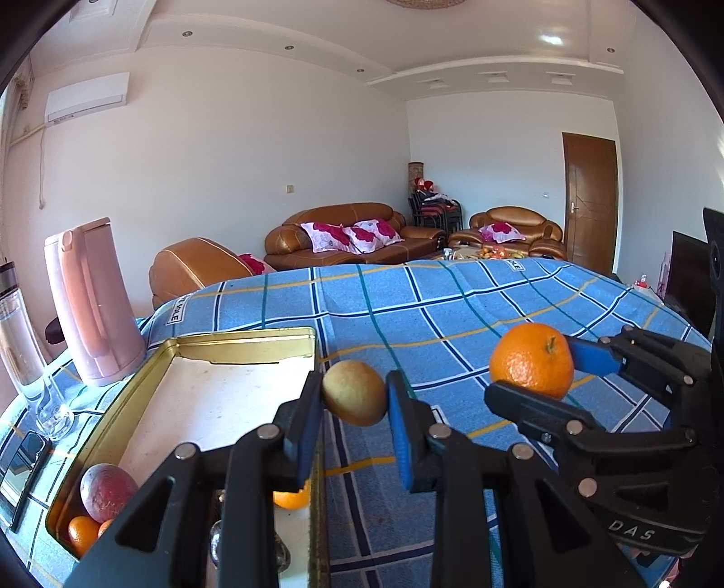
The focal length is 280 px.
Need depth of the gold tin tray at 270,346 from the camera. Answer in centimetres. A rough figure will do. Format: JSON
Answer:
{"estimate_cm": 31}
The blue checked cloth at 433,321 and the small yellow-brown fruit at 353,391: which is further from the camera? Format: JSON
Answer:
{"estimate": "blue checked cloth"}
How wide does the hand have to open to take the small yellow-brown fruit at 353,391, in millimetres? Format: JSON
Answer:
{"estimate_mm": 25}
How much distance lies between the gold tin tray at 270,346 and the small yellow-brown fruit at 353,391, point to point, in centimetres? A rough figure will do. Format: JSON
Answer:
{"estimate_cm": 23}
